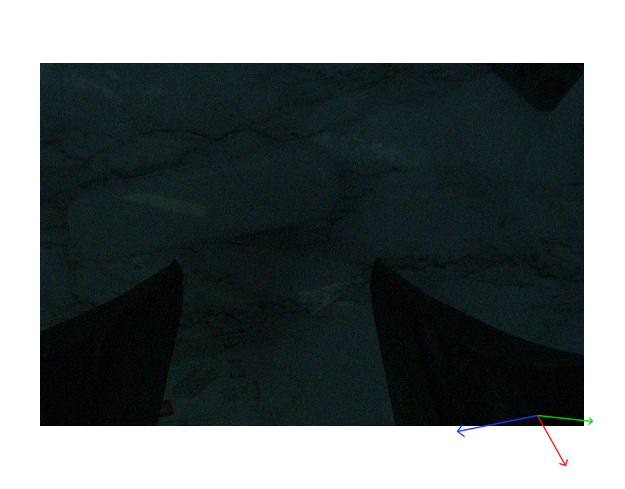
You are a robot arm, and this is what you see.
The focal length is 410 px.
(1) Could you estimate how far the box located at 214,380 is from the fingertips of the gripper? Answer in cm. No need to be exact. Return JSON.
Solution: {"answer_cm": 8}
